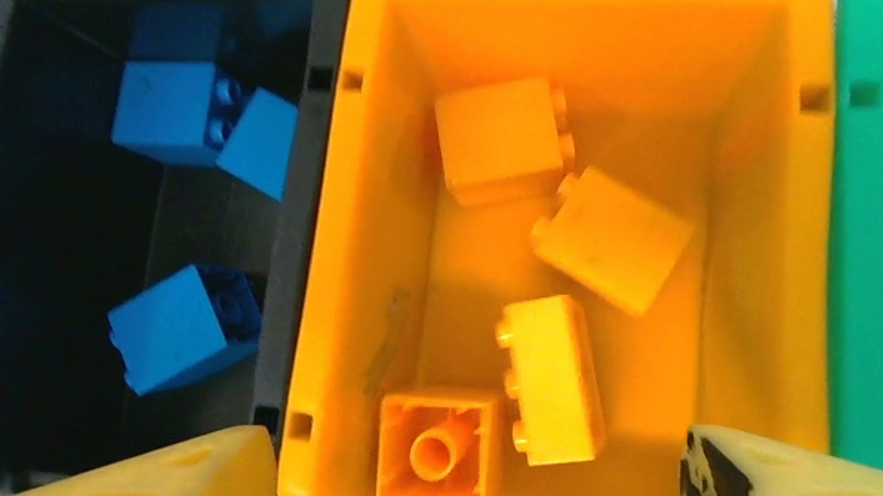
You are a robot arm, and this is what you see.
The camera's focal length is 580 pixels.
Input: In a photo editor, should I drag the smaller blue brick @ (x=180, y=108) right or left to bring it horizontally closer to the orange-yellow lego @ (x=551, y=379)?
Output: Right
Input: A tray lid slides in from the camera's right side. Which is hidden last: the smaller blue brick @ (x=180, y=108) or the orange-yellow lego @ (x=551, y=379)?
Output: The smaller blue brick
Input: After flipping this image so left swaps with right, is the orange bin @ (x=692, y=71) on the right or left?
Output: Left
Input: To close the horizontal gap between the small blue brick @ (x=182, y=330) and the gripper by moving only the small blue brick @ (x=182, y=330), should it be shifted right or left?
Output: Right
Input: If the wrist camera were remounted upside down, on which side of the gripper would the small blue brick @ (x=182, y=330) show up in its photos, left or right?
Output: Right
